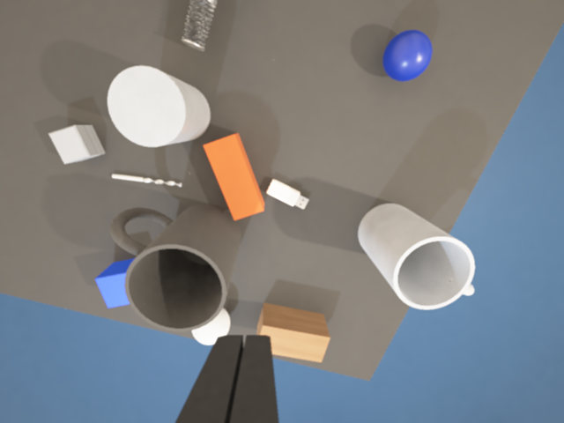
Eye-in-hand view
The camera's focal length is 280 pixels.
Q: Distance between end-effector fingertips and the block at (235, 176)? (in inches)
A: 7.9
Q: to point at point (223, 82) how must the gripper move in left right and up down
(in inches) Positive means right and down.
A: [-1.7, -3.8]
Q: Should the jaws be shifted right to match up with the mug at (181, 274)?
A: no
